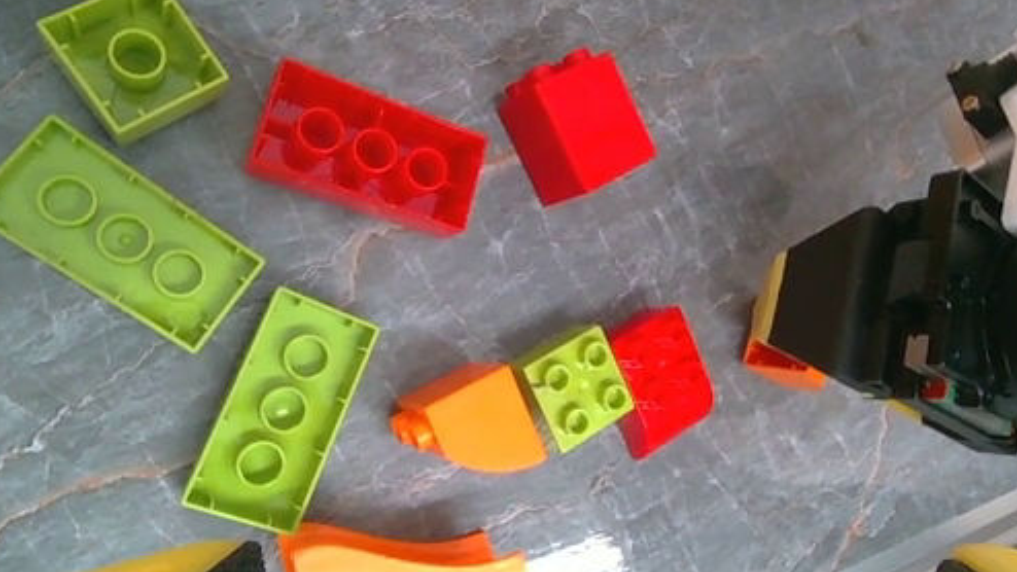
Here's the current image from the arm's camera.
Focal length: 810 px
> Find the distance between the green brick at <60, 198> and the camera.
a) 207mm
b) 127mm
a
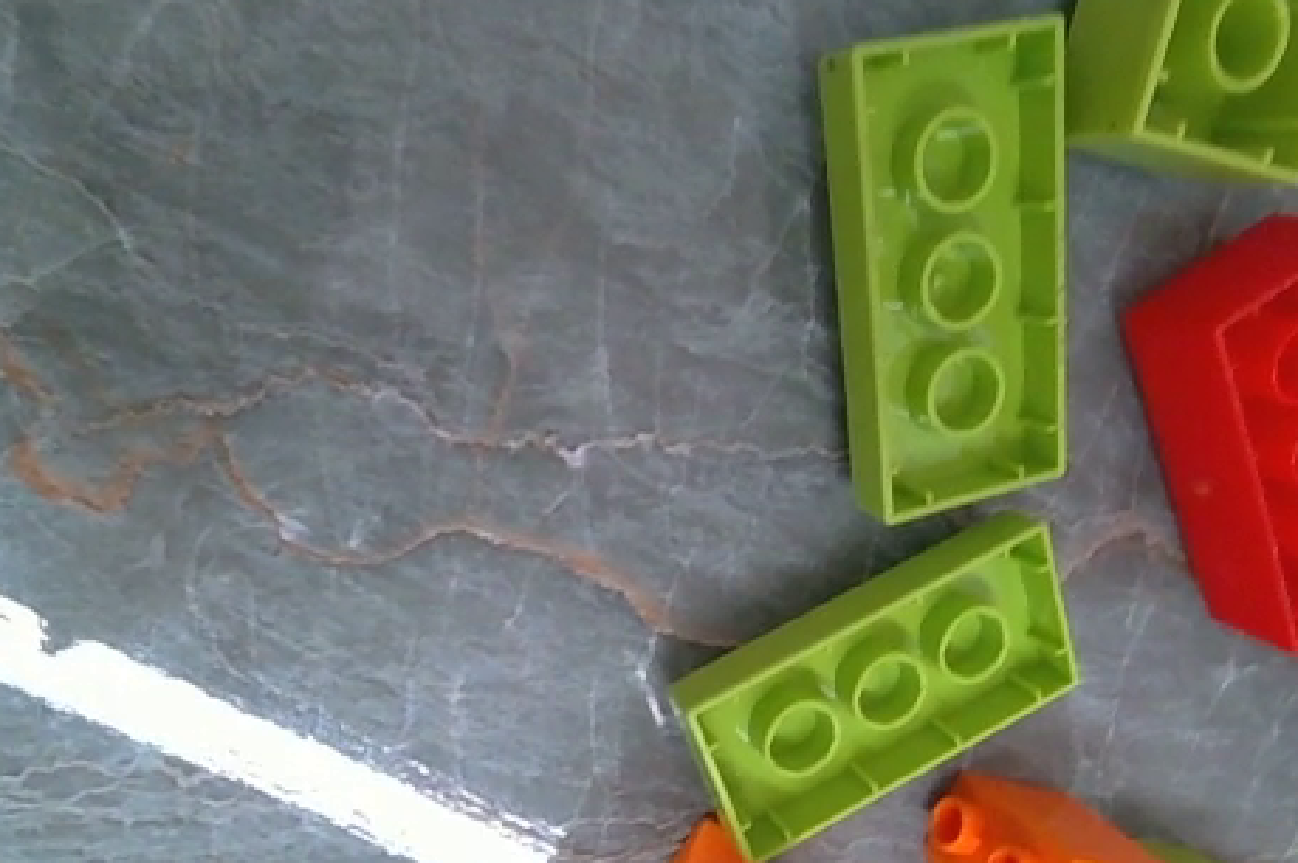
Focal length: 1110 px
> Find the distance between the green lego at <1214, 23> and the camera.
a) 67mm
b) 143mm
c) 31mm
b
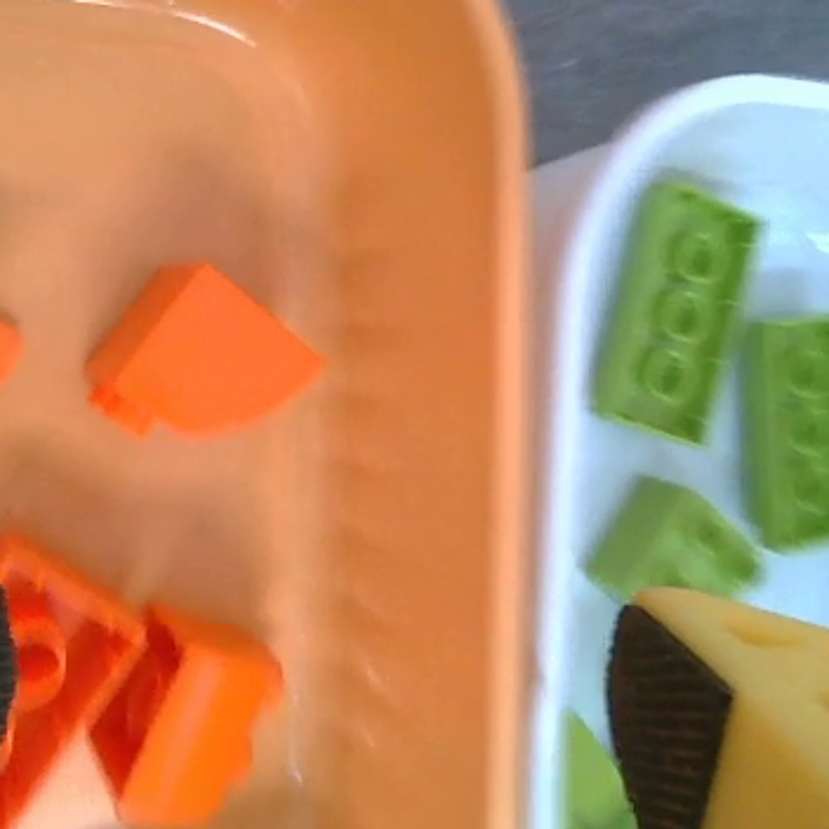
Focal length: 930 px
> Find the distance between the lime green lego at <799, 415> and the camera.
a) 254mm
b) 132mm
a
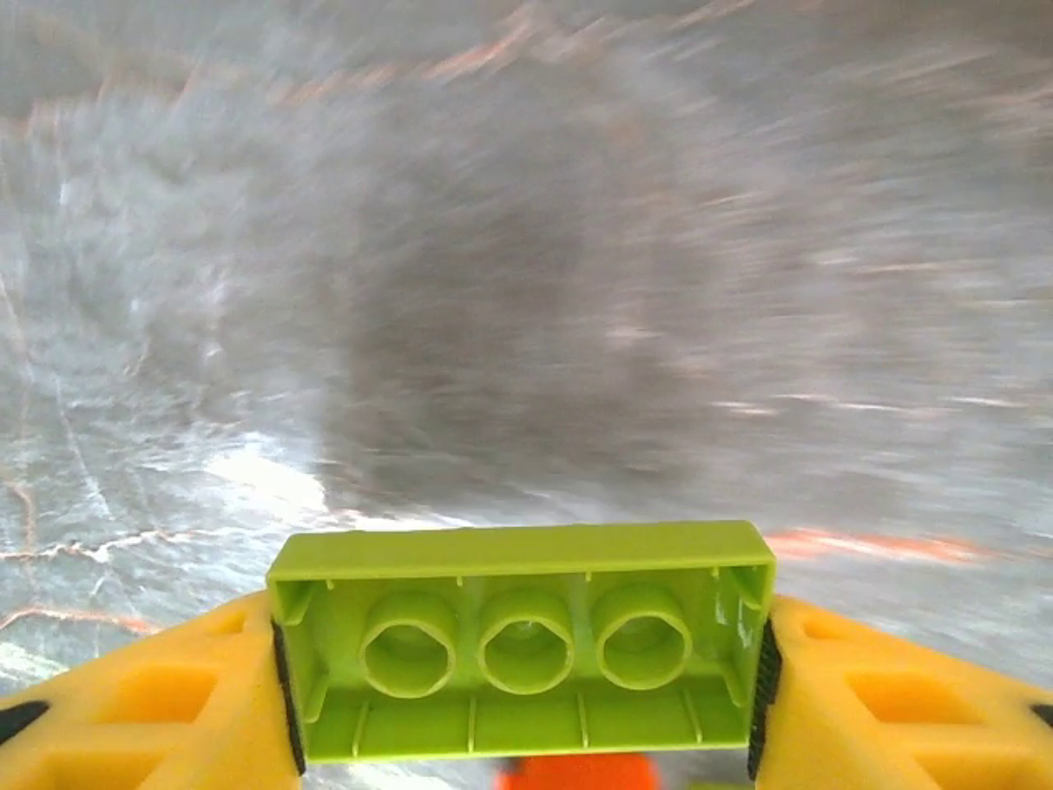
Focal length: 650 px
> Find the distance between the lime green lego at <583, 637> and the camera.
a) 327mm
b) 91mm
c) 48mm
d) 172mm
b
